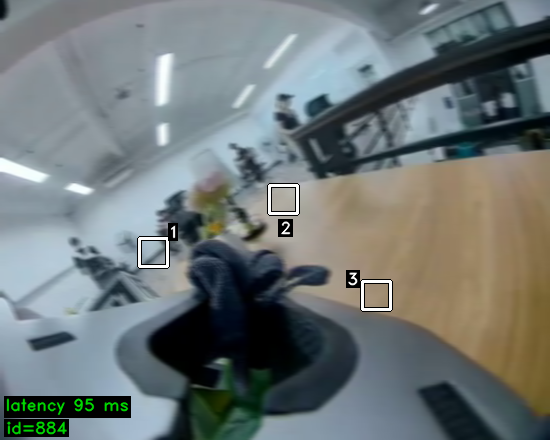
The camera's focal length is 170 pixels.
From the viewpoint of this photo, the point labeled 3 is 251 millimetres away.
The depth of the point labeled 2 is 830 millimetres.
